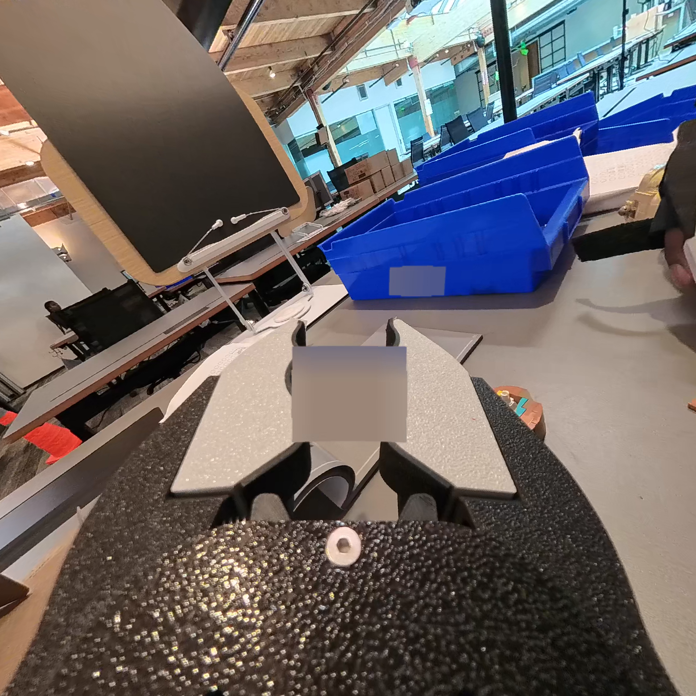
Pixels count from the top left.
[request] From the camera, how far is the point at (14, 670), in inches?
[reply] 7.4 inches
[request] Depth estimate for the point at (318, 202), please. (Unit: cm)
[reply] 291.8 centimetres
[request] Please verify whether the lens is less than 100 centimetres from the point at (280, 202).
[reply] yes
